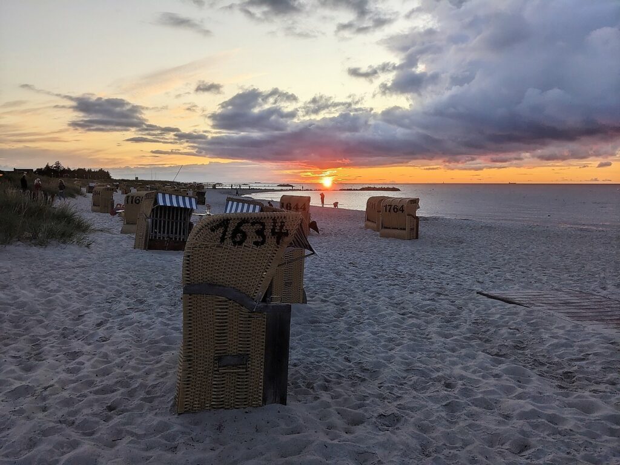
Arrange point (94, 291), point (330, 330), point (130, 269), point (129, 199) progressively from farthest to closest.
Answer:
1. point (129, 199)
2. point (130, 269)
3. point (94, 291)
4. point (330, 330)

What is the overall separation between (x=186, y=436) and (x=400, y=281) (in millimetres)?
6722

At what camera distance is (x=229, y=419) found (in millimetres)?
3438

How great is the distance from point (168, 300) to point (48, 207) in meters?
7.60

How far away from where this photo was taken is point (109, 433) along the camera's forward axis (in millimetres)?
3227

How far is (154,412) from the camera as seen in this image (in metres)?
3.56

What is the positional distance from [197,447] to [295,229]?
1.85 metres

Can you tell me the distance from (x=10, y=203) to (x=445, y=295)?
434 inches

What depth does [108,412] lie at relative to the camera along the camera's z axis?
11.6 ft

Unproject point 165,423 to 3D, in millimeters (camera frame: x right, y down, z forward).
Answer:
(-1196, 1583, 3377)

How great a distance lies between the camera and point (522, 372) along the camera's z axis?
468cm

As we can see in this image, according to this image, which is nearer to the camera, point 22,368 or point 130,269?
point 22,368

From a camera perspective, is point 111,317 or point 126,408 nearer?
point 126,408

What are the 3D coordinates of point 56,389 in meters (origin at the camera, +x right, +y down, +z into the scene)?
(-2.39, 1.48, 3.85)

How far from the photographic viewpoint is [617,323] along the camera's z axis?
6.42 metres

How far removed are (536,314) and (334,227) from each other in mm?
15990

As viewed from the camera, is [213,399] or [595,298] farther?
[595,298]

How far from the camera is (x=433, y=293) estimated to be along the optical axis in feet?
26.9

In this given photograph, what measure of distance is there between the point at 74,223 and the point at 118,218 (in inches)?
324

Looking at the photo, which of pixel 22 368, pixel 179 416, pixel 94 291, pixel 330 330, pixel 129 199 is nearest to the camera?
pixel 179 416

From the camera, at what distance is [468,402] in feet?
13.1

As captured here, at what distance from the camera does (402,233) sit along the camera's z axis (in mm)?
16781

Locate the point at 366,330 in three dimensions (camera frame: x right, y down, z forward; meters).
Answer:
(0.82, 1.44, 5.99)
